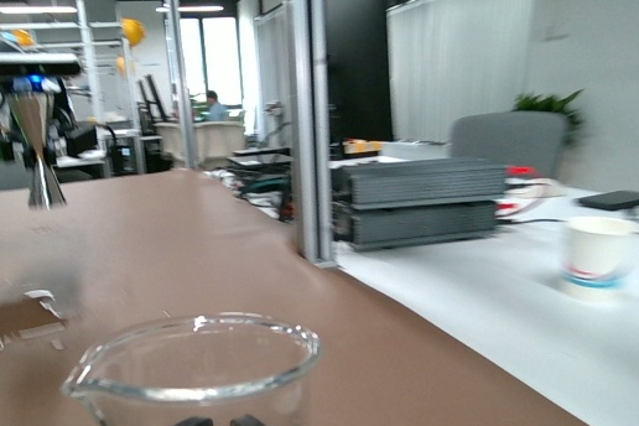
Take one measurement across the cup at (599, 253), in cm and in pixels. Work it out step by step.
Actual span: about 9.4 cm
Edge pixels: (596, 300), (603, 217)
Span in pixels = sqrt((603 - 596)^2 + (300 - 217)^2) = 83 px
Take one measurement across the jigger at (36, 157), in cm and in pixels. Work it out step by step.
Actual span: about 13.0 cm
Edge pixels: (29, 92), (42, 207)
Span in pixels = sqrt((42 - 29)^2 + (207 - 92)^2) = 116 px
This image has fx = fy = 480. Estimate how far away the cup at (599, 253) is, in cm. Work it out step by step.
Depth = focal length * actual span / span in pixels = 480 * 9.4 / 83 = 54.4 cm
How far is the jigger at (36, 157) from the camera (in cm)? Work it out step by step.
Depth = focal length * actual span / span in pixels = 480 * 13.0 / 116 = 53.8 cm
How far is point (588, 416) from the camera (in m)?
0.353
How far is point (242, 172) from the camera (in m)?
1.434
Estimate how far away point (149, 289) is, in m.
0.647
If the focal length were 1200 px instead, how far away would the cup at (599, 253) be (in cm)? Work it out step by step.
Depth = focal length * actual span / span in pixels = 1200 * 9.4 / 83 = 135.9 cm
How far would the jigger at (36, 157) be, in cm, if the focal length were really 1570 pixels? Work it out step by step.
Depth = focal length * actual span / span in pixels = 1570 * 13.0 / 116 = 175.9 cm
